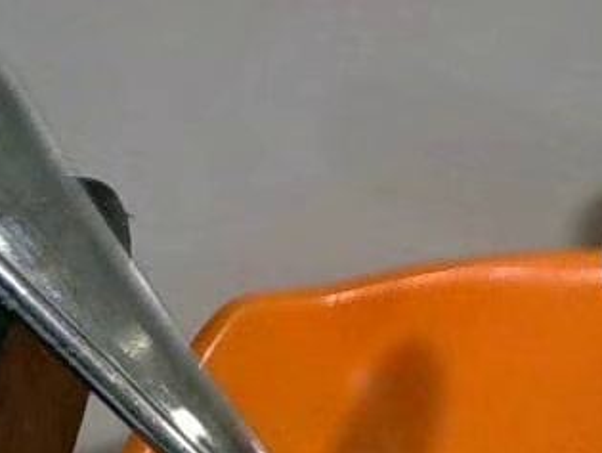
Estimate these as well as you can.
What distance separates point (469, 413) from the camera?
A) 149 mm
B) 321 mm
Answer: A)
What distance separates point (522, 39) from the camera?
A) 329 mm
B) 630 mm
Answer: A)
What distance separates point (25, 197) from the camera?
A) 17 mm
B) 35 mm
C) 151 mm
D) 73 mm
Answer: D)
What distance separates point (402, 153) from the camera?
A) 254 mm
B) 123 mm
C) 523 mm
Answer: A)
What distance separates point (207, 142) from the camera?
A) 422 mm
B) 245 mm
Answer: B)
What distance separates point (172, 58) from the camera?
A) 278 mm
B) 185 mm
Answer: A)
